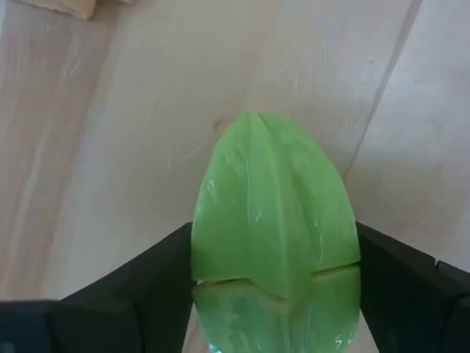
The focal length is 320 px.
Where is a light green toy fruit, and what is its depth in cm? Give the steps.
Position in the image: (275, 246)
Endpoints: (192, 232), (355, 232)
Span in pixels = 355 - 192 = 163 px
Real span ≈ 4.6 cm
Distance = focal length × real span / span in pixels = 320 × 4.6 / 163 = 9.0 cm
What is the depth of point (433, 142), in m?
0.109
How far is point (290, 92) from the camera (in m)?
0.109
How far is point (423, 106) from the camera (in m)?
0.107
